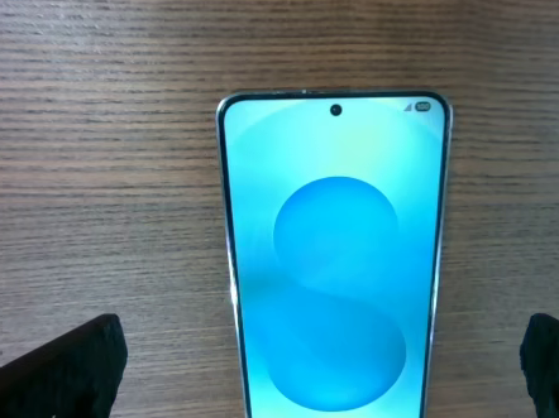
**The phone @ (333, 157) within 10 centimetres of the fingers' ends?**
yes

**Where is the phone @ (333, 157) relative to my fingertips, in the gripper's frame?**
right: 0.3 centimetres, up: 2.5 centimetres, forward: 5.0 centimetres

